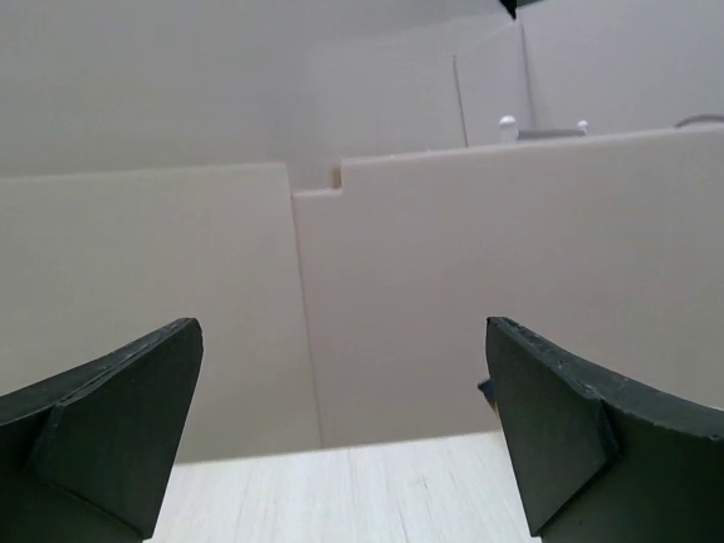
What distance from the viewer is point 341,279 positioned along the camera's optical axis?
0.618m

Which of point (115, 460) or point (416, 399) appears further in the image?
point (416, 399)

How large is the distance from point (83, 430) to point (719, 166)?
2.293 ft

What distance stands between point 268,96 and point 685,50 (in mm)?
641

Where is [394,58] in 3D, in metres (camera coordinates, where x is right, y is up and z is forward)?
(0.048, 0.320, 0.736)

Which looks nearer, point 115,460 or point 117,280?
point 115,460

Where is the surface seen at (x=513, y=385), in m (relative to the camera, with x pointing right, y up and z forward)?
(0.037, -0.028, 0.121)

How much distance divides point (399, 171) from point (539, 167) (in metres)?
0.162

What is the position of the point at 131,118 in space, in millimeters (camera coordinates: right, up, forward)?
(-295, 196, 624)

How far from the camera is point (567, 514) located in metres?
0.090

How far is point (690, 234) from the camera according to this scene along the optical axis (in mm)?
578

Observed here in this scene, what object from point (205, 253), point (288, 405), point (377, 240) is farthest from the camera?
point (288, 405)

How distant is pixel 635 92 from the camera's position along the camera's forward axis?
0.791m

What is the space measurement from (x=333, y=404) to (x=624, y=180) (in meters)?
0.453

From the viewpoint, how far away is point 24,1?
587 mm

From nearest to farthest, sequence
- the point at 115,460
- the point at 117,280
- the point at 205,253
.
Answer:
the point at 115,460 < the point at 117,280 < the point at 205,253

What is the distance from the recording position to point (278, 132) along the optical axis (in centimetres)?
68.2

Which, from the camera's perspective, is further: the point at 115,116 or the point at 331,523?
the point at 115,116

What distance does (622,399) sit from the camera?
8.2cm

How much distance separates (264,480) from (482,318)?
35.3cm

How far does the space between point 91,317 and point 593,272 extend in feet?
1.814

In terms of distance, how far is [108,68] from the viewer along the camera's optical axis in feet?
2.022

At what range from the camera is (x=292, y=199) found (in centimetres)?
61.1
